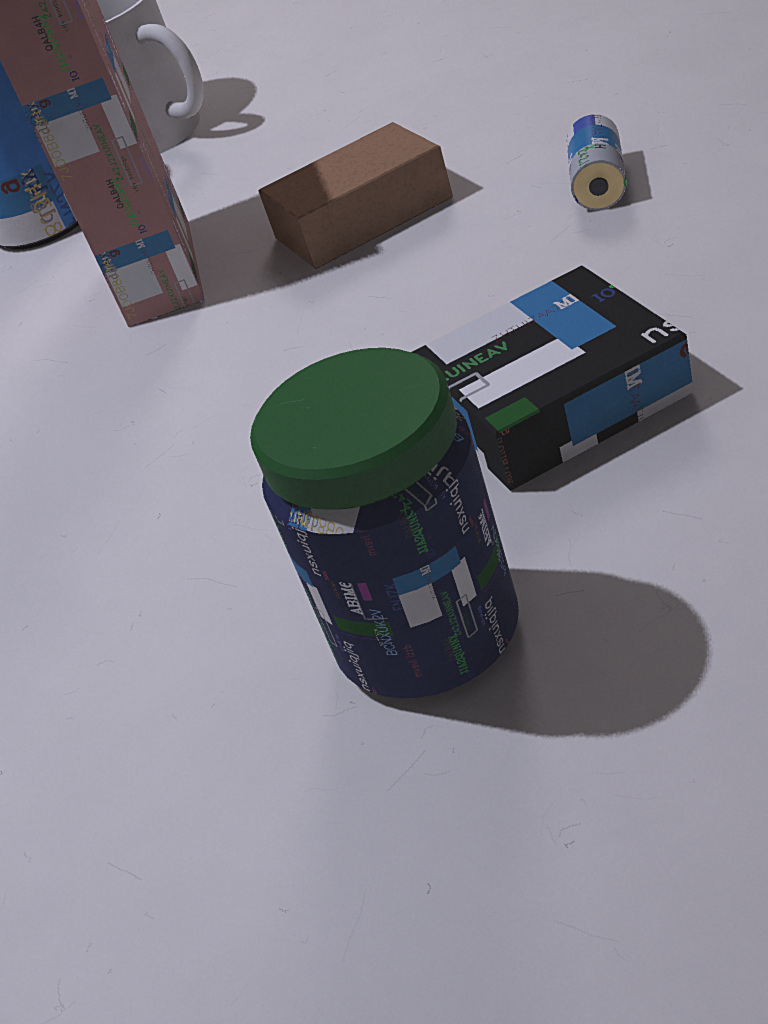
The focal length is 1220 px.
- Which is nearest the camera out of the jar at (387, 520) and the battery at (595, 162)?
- Going with the jar.
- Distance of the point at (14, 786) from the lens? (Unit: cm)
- The point at (14, 786) sits about 40.9 cm away.
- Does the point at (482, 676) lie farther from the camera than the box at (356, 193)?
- No
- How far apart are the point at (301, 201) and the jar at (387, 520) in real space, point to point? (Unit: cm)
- Approximately 31.9 cm.
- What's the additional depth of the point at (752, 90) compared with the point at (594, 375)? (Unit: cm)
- The gap is 19.1 cm.
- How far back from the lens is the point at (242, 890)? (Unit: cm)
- Roughly 35.5 cm from the viewpoint.
